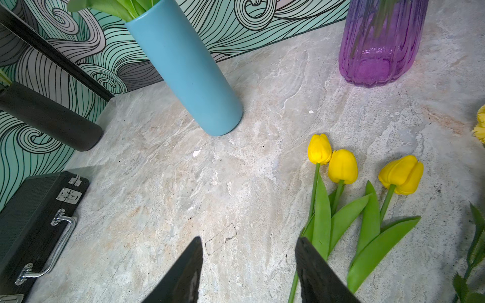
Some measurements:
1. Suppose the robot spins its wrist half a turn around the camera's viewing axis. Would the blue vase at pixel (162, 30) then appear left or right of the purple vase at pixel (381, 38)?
Right
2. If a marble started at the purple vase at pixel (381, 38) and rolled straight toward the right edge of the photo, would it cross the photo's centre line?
No
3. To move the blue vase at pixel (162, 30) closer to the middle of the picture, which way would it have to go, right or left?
Right
